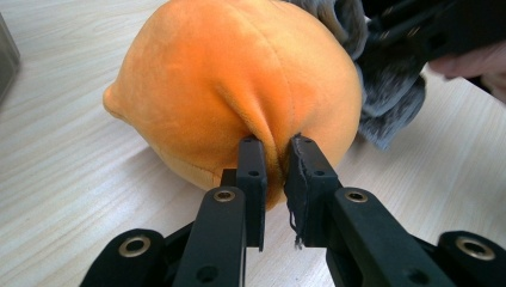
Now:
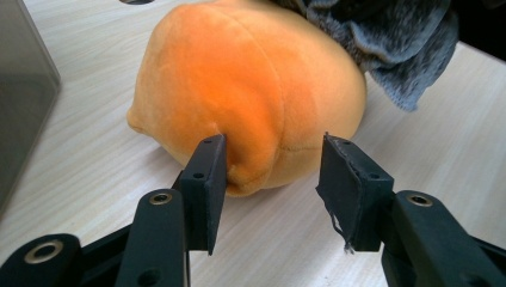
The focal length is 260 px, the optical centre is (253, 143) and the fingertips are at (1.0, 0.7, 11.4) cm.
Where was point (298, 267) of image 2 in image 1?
[270, 268]
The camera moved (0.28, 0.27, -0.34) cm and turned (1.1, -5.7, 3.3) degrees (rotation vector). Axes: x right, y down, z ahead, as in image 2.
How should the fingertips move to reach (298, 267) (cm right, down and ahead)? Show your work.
Same point in image 1: (270, 268)
Lens distortion: small
Corrected for the turn = (270, 268) rotated by (-1.1, 5.7, -3.3) degrees = (304, 274)
Shift in y = 274 - 267 = 7 px, too small to triangulate
Depth ≈ 15.6 cm
Right of the camera = (x - centre x) * depth / focal length = (298 - 253) * 15.6 / 260 = 2.7 cm
Down from the camera = (y - centre y) * depth / focal length = (267 - 143) * 15.6 / 260 = 7.4 cm
Offset = (right, down, depth) - fingertips = (2.7, 7.4, 15.6) - (1.0, 0.7, 11.4) = (1.7, 6.7, 4.2) cm
Would closing now pinch that exact spot? no
